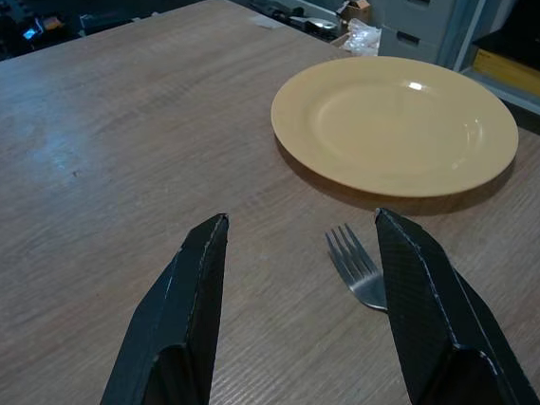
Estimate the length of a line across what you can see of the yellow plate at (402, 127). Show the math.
Real span ≈ 20.1 cm
Opposite edges: (271, 111), (518, 142)
Span in the image = √((518 - 271)² + (142 - 111)²) = 249 px
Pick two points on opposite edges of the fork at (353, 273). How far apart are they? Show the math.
Real span ≈ 2.2 cm
Opposite edges: (343, 281), (372, 261)
Span in the image = √((372 - 343)² + (281 - 261)²) = 35 px
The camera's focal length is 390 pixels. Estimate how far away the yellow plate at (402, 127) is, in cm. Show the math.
Distance = focal length × real span / span in the image = 390 × 20.1 / 249 = 31.5 cm
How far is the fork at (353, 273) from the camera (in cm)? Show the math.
Distance = focal length × real span / span in the image = 390 × 2.2 / 35 = 24.5 cm
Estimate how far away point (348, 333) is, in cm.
21.1
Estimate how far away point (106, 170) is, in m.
0.316
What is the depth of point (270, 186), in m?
0.294
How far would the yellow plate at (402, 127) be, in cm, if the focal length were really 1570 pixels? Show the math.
Distance = focal length × real span / span in the image = 1570 × 20.1 / 249 = 126.7 cm
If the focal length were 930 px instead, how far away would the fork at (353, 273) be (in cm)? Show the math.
Distance = focal length × real span / span in the image = 930 × 2.2 / 35 = 58.5 cm
